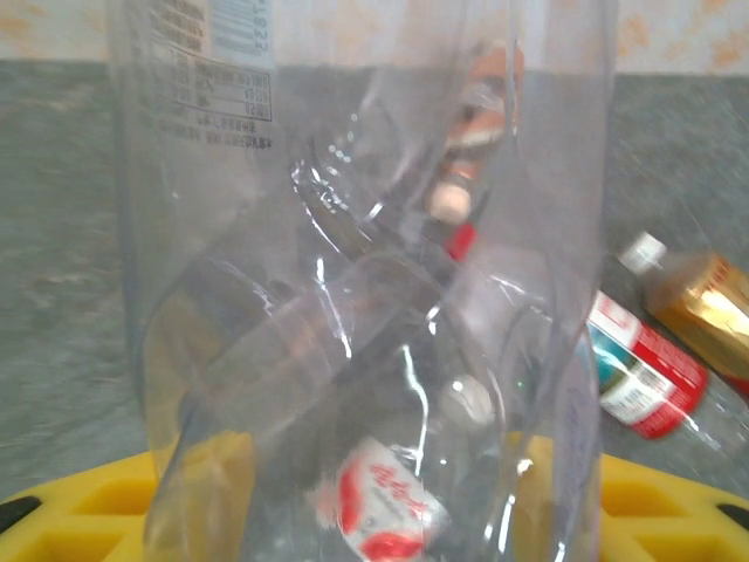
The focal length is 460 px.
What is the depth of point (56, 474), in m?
0.275
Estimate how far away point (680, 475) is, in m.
0.328
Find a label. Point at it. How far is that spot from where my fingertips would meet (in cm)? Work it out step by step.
Where the fingertips would meet: at (374, 452), depth ≈ 9.4 cm
Label: at (653, 385), depth ≈ 29.2 cm
Ahead = object depth - fingertip depth = 29.2 - 9.4 = 19.8 cm
Right of the fingertips ≈ 18.1 cm
Down from the fingertips ≈ 3.2 cm
Distance = √(ahead² + right² + down²) = √(19.8² + 18.1² + 3.2²) = 27.0 cm
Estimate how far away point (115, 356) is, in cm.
30.8
